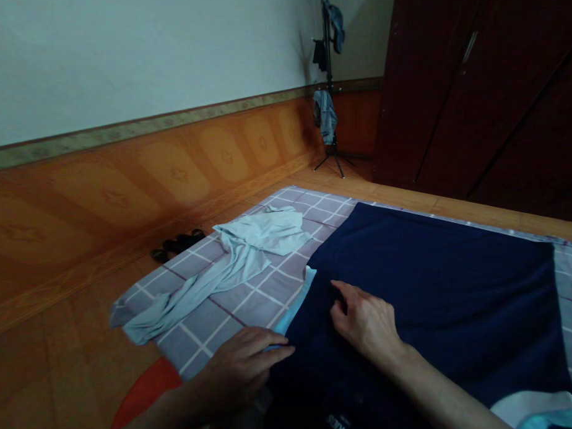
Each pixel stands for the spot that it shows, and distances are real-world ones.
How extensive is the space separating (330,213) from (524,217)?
5.585ft

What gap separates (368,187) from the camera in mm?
1661

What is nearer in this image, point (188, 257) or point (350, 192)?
point (188, 257)

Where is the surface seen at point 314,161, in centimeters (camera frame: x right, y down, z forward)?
(33.6, -81.2, 218.5)

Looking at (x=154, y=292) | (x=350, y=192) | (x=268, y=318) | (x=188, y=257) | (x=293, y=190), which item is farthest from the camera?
(x=350, y=192)

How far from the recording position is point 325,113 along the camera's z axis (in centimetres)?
143.6

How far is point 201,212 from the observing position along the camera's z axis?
167.4cm

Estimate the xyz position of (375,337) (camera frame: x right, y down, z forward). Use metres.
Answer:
(0.107, 0.196, 0.225)

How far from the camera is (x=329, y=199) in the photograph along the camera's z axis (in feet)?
1.856

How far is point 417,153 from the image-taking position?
122.2cm

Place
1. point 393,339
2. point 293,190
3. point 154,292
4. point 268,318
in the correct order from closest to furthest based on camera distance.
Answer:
1. point 393,339
2. point 268,318
3. point 154,292
4. point 293,190

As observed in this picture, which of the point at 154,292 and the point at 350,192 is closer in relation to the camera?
the point at 154,292

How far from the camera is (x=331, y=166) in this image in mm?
2020

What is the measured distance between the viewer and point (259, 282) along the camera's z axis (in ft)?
1.307

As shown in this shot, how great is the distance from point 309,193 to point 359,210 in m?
0.183

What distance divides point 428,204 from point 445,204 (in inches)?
5.44

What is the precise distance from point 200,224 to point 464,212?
2040mm

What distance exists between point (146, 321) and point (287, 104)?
1996 mm

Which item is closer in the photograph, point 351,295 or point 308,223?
point 351,295

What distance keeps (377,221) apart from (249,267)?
0.321 m

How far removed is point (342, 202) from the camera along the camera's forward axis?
1.771ft

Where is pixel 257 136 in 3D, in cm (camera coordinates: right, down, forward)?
(-23.2, -85.9, 163.4)

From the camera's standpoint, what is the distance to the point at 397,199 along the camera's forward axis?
1425mm
